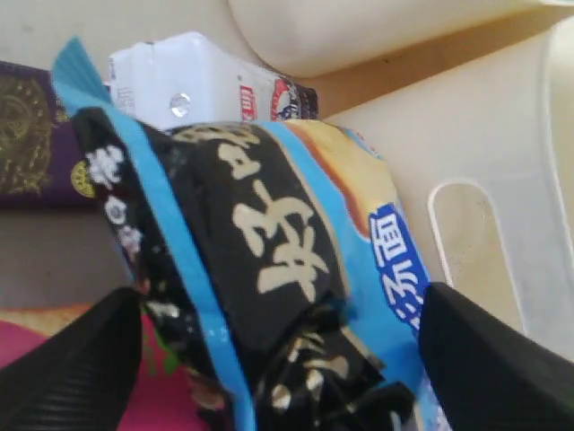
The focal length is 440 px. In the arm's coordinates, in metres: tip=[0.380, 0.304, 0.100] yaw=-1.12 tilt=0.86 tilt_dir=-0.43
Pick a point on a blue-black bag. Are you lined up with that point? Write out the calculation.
Blue-black bag: at (269, 251)
Going straight down, the gripper lands at: (283, 315)
Gap right in the image ~ -0.024 m
Gap up in the image ~ 0.016 m
Image right, in the arm's axes = (cos(yaw), sin(yaw)) = (cos(-1.12), sin(-1.12)) = (0.436, -0.900)
Image up, in the arm's axes = (-sin(yaw), cos(yaw)) = (0.900, 0.436)
Move = gap right * image right + gap up * image up = -0.024 * (0.436, -0.900) + 0.016 * (0.900, 0.436) = (0.004, 0.029) m
Target = tip + move = (0.380, 0.304) + (0.004, 0.029) = (0.384, 0.333) m
Distance to move = sqrt(0.004**2 + 0.029**2) = 0.029 m
Lined up (within 0.02 m)? 0.029 >= 0.02, so no
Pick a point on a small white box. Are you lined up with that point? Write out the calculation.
Small white box: at (179, 81)
Going straight down, the gripper lands at: (283, 315)
Gap right in the image ~ -0.016 m
Gap up in the image ~ 0.073 m
Image right, in the arm's axes = (cos(yaw), sin(yaw)) = (cos(-1.12), sin(-1.12)) = (0.436, -0.900)
Image up, in the arm's axes = (-sin(yaw), cos(yaw)) = (0.900, 0.436)
Move = gap right * image right + gap up * image up = -0.016 * (0.436, -0.900) + 0.073 * (0.900, 0.436) = (0.059, 0.046) m
Target = tip + move = (0.380, 0.304) + (0.059, 0.046) = (0.439, 0.350) m
Distance to move = sqrt(0.059**2 + 0.046**2) = 0.075 m
Lined up (within 0.02 m)? 0.075 >= 0.02, so no
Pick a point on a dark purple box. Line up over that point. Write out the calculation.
Dark purple box: at (27, 135)
Going straight down, the gripper lands at: (283, 315)
Gap right in the image ~ -0.049 m
Gap up in the image ~ 0.056 m
Image right, in the arm's axes = (cos(yaw), sin(yaw)) = (cos(-1.12), sin(-1.12)) = (0.436, -0.900)
Image up, in the arm's axes = (-sin(yaw), cos(yaw)) = (0.900, 0.436)
Move = gap right * image right + gap up * image up = -0.049 * (0.436, -0.900) + 0.056 * (0.900, 0.436) = (0.029, 0.069) m
Target = tip + move = (0.380, 0.304) + (0.029, 0.069) = (0.409, 0.373) m
Distance to move = sqrt(0.029**2 + 0.069**2) = 0.075 m
Already lined up (within 0.02 m)? 0.075 >= 0.02, so no
